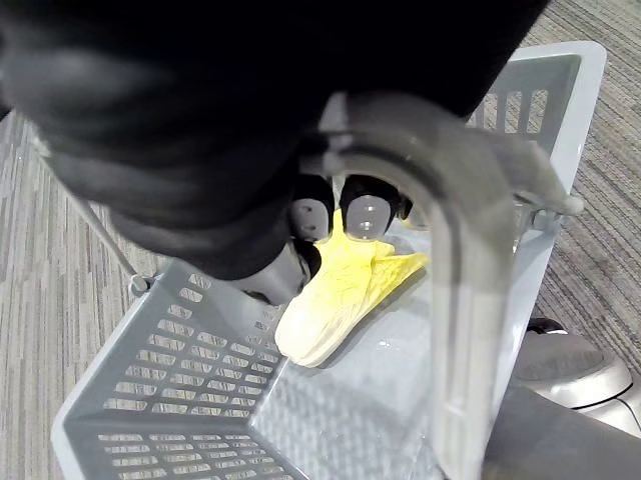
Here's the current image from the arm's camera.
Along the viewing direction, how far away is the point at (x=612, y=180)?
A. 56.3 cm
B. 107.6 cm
A. 56.3 cm

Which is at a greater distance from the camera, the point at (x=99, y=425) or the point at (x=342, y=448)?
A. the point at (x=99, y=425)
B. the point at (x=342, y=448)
B. the point at (x=342, y=448)

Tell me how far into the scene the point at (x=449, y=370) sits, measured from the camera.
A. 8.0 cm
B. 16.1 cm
A. 8.0 cm

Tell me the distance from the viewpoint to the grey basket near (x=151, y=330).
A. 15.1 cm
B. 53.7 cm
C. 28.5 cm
C. 28.5 cm

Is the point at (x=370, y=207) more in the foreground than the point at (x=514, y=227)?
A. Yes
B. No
B. No

